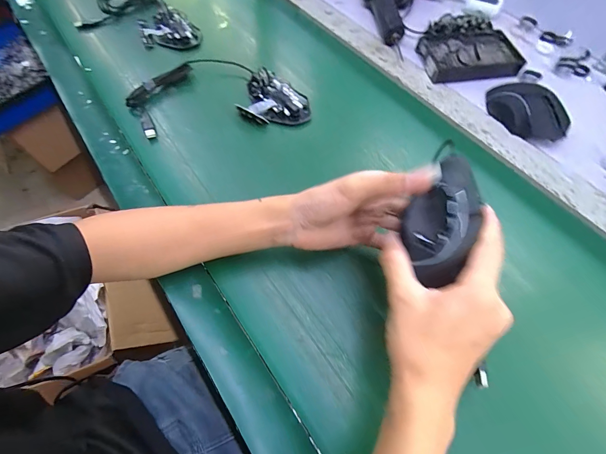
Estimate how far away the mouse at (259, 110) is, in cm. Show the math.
Edge pixels: (129, 109), (301, 92)
Actual span ≈ 26.5 cm
Apparent span = √((301 − 129)² + (109 − 92)²) = 173 px
Focal length ≈ 300 px
Depth = focal length × actual span / apparent span = 300 × 26.5 / 173 = 46.0 cm
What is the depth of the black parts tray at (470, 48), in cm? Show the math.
Edge pixels: (415, 52), (511, 43)
Actual span ≈ 15.6 cm
Apparent span = √((511 − 415)² + (52 − 43)²) = 96 px
Depth = focal length × actual span / apparent span = 300 × 15.6 / 96 = 48.8 cm
